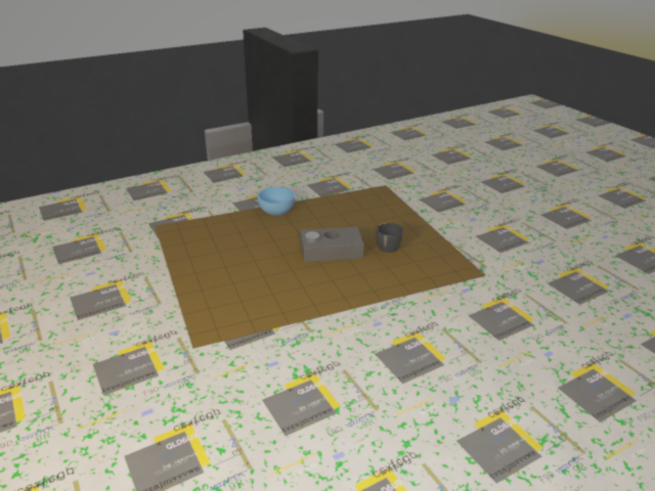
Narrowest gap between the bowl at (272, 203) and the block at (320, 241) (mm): 107
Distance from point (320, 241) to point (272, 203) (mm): 175
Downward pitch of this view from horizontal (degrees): 32
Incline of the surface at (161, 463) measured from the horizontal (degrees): 0
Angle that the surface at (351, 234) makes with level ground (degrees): 0
